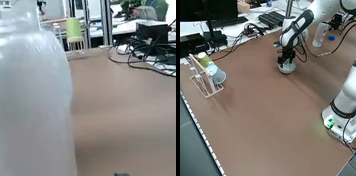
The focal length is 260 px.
**Could you estimate how far the bottle near (15, 125) is from the camera? A rough figure will do. Tell me briefly.**
Looks like 16 centimeters.

**What is the distance between the camera and point (71, 61)? A rough figure will do. Tell me briefly.**
It's 116 centimeters away.

**how far between the bottle near (15, 125) and point (169, 58)
A rough figure will do. Tell me briefly.**
That's roughly 87 centimeters.

**Point (11, 79) vs point (70, 64): is the first one nearer the camera? Write 1 for yes and 0 for no.**
1

**Taking 40 centimeters as the threshold, is point (19, 19) beyond it from the camera? Write 1 for yes and 0 for no.**
0

**whats closer to the camera point (152, 164) or point (163, 32)
Tell me briefly.**
Should be point (152, 164).

